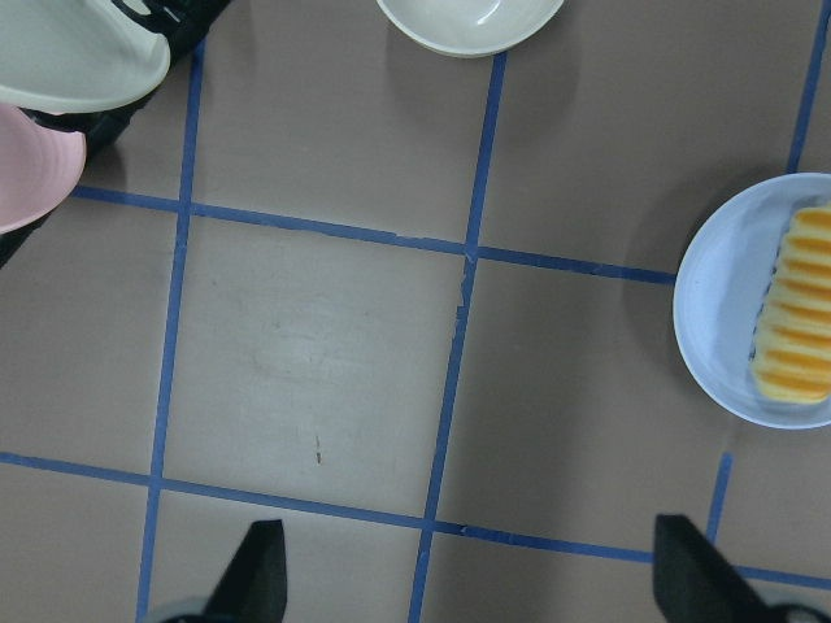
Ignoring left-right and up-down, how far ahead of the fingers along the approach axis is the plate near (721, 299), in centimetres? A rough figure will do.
34
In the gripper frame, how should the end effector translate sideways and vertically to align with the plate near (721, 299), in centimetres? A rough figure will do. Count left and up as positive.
(-23, 3)
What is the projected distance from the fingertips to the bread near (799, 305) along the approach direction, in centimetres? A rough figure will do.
31
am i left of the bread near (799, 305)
yep
